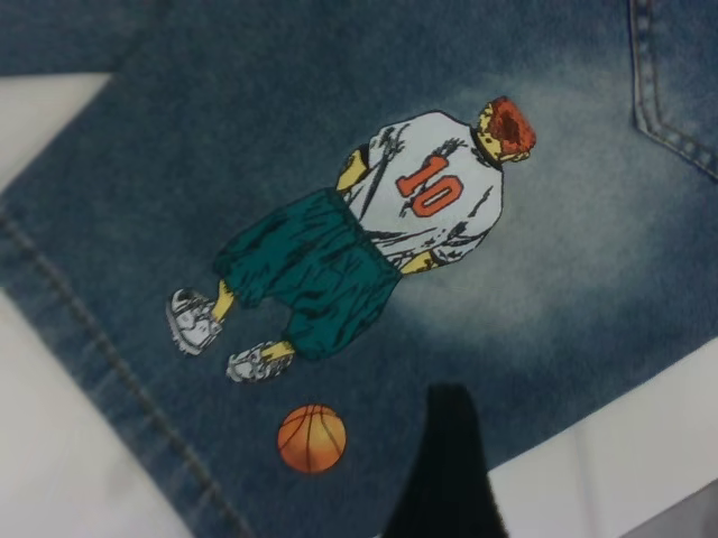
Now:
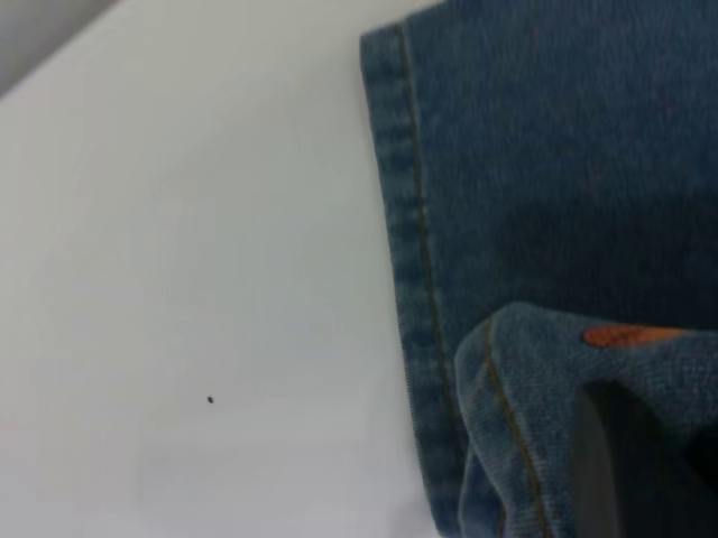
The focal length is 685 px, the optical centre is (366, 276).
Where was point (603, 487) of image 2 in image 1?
on the gripper
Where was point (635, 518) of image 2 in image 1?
on the gripper
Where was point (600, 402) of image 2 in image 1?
on the gripper
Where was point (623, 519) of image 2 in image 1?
on the gripper
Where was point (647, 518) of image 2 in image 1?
on the gripper
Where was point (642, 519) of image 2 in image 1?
on the gripper
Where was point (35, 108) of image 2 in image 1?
out of view
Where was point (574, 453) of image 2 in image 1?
on the gripper
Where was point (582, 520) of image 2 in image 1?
on the gripper
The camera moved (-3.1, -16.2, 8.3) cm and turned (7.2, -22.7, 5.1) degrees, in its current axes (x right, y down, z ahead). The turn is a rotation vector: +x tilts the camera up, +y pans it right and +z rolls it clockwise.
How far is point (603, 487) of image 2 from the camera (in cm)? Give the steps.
Same point in image 1: it moves with the camera, so can't triangulate
Depth ≈ 10.3 cm
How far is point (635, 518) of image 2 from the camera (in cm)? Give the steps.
Same point in image 1: it moves with the camera, so can't triangulate
Depth ≈ 8.4 cm
